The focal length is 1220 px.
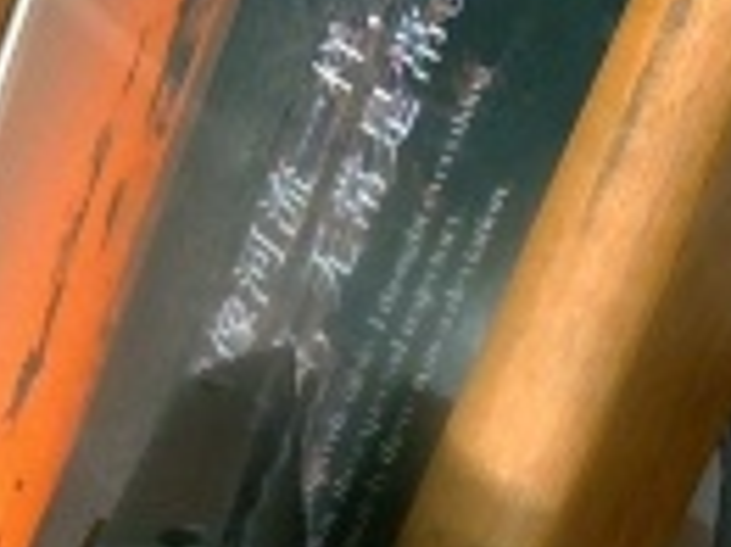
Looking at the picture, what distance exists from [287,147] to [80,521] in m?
0.046

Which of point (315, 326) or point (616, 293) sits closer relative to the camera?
point (616, 293)

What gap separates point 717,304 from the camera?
7.8 centimetres

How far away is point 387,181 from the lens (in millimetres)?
111

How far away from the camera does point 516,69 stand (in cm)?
10.0

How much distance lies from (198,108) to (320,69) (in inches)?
0.70

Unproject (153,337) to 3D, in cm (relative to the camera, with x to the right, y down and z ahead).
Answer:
(-2.2, 0.7, 12.9)

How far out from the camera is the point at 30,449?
0.139 m

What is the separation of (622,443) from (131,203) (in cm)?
7.5

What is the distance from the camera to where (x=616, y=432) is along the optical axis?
76 mm

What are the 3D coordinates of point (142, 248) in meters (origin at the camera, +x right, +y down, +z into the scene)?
(-0.024, -0.002, 0.133)

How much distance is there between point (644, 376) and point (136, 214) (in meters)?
0.074

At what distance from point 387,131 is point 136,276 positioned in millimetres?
36

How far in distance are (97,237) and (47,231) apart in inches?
0.40

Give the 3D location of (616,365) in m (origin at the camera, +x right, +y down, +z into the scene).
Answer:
(0.015, 0.006, 0.074)

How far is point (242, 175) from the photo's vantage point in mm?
124

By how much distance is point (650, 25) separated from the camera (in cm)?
7.5

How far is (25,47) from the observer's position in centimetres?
15.7

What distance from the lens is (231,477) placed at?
0.077 m
